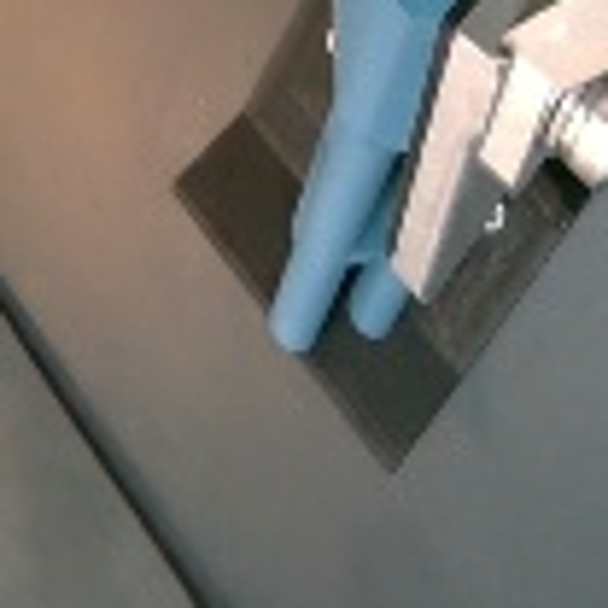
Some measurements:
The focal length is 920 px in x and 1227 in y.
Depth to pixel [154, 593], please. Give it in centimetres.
42.5
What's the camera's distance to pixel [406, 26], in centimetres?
21.9
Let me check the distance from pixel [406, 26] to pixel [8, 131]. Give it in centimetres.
28.2
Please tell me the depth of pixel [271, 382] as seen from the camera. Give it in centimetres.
40.4
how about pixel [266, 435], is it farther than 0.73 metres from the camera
No
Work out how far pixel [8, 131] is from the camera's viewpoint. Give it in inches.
17.4
